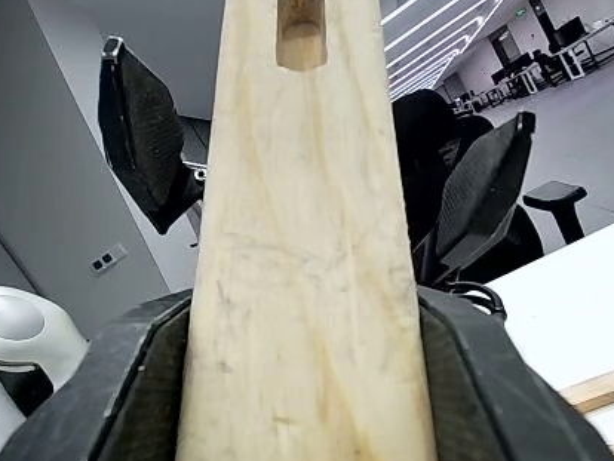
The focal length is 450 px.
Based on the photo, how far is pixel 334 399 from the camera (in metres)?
0.07

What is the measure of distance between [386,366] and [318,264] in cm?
2.2

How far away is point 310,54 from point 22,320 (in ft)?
0.94

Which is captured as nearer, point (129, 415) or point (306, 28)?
point (129, 415)

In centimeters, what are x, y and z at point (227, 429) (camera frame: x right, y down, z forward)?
(-1.2, 3.1, 6.7)

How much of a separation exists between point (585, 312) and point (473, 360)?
0.51 m

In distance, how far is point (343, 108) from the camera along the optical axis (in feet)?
0.32

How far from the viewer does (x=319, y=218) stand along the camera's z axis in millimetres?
85

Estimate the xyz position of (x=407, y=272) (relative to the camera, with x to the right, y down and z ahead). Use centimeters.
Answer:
(1.8, 0.7, 8.0)

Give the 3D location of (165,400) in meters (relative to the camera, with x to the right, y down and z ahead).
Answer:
(-0.022, 0.027, 0.068)

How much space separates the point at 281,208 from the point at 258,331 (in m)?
0.02

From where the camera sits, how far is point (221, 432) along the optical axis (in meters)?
0.07

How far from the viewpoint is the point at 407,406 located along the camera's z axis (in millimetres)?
68

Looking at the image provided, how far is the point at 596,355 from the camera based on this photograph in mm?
406

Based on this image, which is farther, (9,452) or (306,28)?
(306,28)

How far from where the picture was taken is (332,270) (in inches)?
3.16

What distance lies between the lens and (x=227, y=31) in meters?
0.11

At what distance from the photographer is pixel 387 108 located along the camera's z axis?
0.10m

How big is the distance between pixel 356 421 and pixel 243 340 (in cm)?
2.3

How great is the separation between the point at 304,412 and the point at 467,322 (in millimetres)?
30
